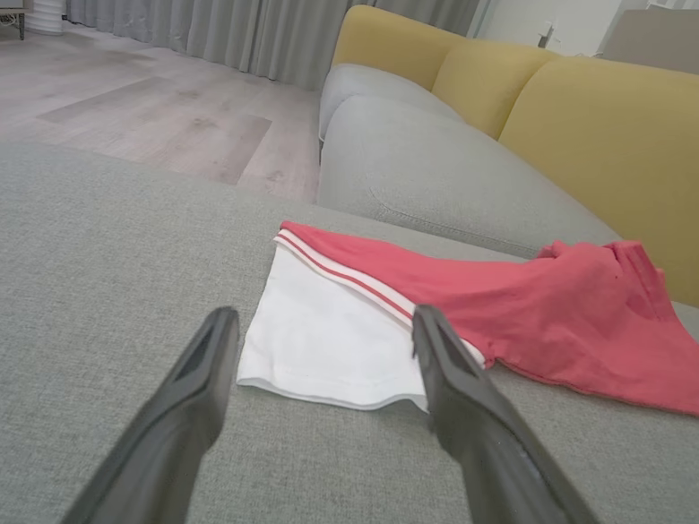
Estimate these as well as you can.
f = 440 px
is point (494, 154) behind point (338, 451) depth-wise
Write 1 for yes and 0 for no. 1
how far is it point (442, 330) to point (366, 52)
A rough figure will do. 2.92 m
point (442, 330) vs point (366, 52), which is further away point (366, 52)
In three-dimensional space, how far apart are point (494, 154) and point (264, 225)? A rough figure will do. 0.95 m
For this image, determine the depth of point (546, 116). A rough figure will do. 1.40 m
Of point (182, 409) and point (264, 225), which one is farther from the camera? point (264, 225)
